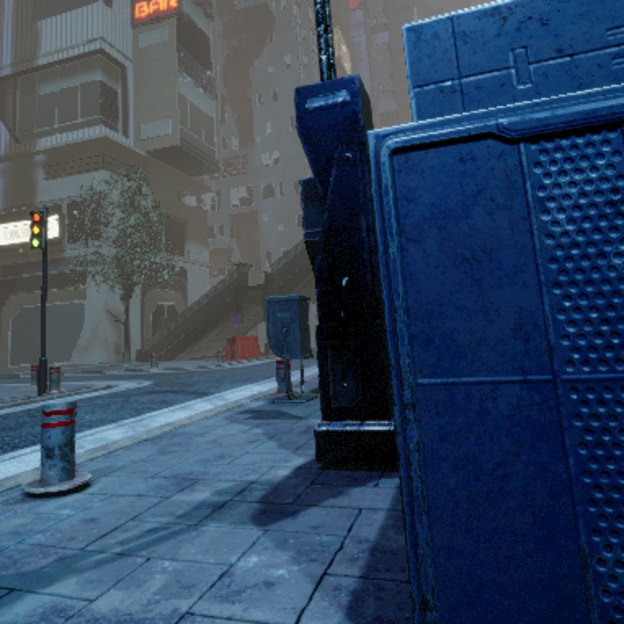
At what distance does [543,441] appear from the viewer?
1561mm

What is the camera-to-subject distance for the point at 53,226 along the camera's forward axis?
26.4 meters

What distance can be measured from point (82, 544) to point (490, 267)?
8.07ft

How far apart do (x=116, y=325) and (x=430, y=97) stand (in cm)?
2775

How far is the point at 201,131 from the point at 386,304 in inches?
1328

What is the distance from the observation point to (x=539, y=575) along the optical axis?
5.14ft

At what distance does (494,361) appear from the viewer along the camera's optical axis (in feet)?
5.23

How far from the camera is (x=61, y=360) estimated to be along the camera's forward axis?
26995mm

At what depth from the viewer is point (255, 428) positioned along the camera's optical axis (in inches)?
232

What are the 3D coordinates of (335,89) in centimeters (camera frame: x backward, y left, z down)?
(-411, -19, -185)

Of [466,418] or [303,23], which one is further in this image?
[303,23]

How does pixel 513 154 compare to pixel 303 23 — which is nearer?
pixel 513 154

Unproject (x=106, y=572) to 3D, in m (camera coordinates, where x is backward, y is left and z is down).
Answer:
(-2.46, 0.92, 1.14)

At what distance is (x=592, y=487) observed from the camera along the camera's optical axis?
5.02 ft

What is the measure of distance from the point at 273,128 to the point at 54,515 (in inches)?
1810

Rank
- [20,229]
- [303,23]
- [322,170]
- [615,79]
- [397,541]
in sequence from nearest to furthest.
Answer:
1. [615,79]
2. [397,541]
3. [322,170]
4. [20,229]
5. [303,23]

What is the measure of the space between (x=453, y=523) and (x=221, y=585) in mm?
1152

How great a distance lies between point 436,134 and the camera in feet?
5.37

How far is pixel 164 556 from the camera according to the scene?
261 centimetres

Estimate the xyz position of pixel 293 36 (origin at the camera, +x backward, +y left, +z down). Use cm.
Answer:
(-4507, 174, -2548)

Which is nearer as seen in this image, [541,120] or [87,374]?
[541,120]

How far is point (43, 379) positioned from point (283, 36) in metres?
44.0

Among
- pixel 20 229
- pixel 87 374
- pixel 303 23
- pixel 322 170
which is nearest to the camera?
pixel 322 170
